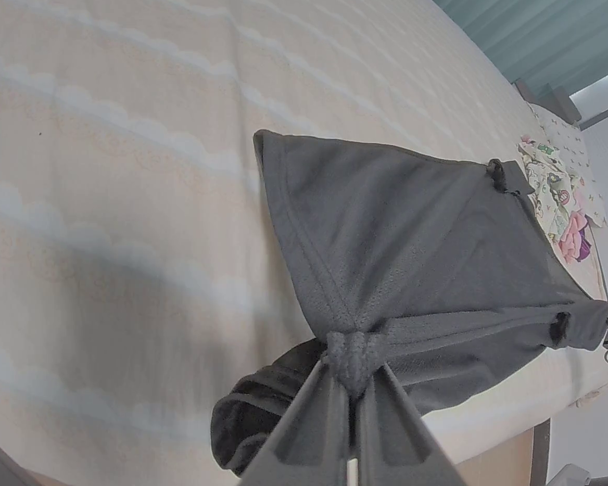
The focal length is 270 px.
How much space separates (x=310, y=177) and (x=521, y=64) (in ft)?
6.539

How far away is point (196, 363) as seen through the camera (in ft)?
0.454

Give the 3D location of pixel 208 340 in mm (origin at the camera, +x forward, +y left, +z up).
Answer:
(145, 53, -53)

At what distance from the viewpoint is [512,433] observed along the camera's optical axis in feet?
0.792

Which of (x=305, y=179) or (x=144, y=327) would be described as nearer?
(x=144, y=327)

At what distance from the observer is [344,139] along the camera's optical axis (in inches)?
9.50

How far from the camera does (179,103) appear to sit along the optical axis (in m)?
0.172

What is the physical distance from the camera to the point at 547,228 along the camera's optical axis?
493mm

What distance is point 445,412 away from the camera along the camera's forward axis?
0.202 meters

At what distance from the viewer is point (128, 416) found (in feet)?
0.375

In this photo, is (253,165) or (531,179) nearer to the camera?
(253,165)

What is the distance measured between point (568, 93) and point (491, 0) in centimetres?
99.5

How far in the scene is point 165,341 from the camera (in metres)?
0.134

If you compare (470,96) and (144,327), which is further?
(470,96)

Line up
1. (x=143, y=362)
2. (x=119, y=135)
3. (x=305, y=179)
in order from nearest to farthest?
1. (x=143, y=362)
2. (x=119, y=135)
3. (x=305, y=179)

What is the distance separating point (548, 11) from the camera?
2.562 ft

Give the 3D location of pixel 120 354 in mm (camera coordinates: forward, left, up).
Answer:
(122, 93, -56)

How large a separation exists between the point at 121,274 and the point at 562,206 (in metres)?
0.817

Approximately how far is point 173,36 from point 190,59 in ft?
0.106

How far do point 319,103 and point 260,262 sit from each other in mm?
166

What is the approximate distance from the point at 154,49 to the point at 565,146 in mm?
1629

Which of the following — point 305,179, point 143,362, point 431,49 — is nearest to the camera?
point 143,362

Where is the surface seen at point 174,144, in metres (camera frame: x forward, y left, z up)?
(0.164, 0.085, 0.061)
